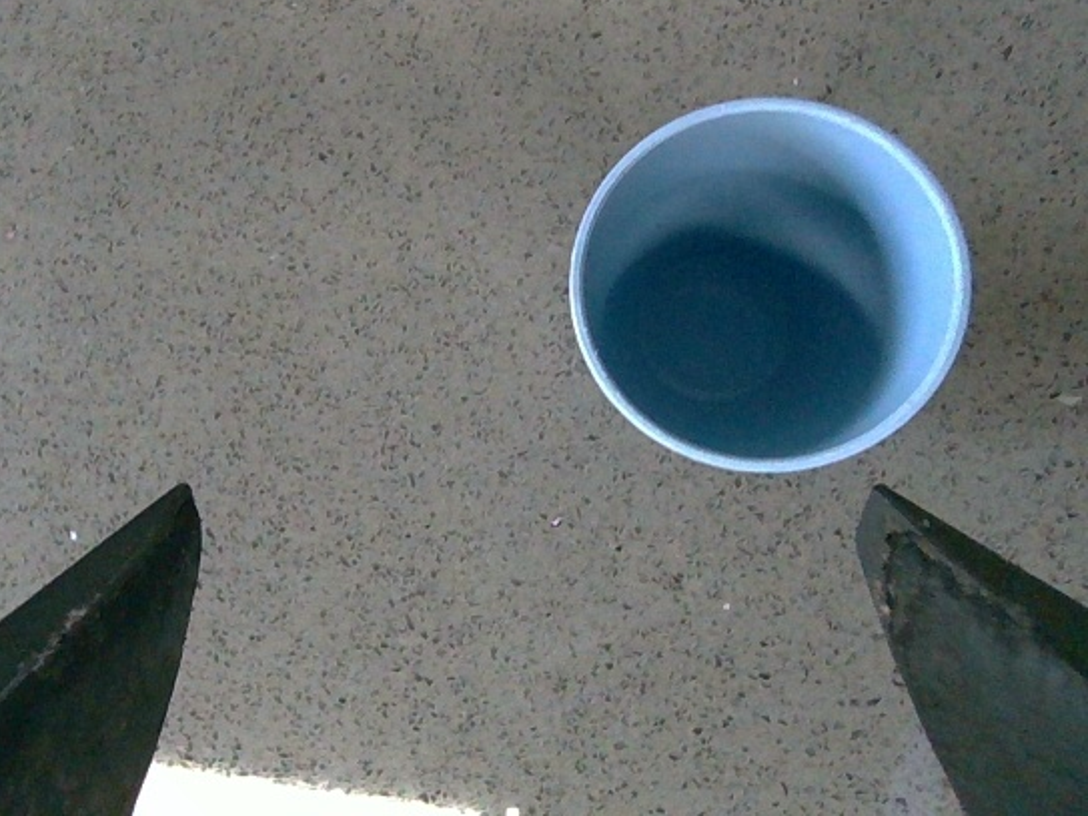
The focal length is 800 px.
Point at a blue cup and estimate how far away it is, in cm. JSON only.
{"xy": [774, 275], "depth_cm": 25.8}
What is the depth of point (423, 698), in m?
0.27
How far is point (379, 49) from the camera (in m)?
0.30
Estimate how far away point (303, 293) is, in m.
0.30
